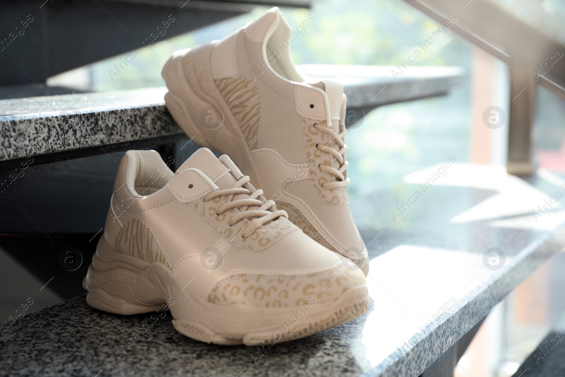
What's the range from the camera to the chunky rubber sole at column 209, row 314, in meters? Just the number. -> 0.699
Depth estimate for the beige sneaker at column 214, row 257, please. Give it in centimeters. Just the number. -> 71.0
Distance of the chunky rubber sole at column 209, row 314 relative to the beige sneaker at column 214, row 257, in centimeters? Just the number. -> 5.1
